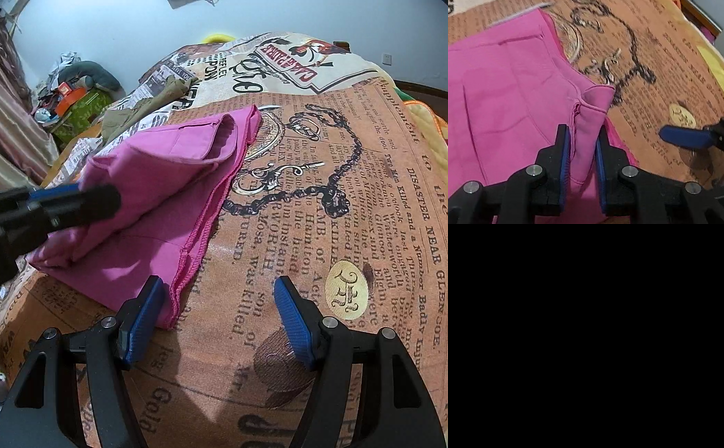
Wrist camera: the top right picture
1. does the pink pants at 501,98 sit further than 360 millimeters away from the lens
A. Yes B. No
B
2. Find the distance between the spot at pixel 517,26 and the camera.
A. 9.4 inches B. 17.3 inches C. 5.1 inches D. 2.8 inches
A
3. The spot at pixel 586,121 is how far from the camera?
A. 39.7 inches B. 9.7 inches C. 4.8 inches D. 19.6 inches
C
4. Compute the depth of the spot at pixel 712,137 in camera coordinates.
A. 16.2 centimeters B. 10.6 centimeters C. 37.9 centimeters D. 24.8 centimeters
A
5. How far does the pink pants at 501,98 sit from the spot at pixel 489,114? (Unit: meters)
0.020 meters.
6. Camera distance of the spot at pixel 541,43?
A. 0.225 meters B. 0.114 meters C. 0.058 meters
A
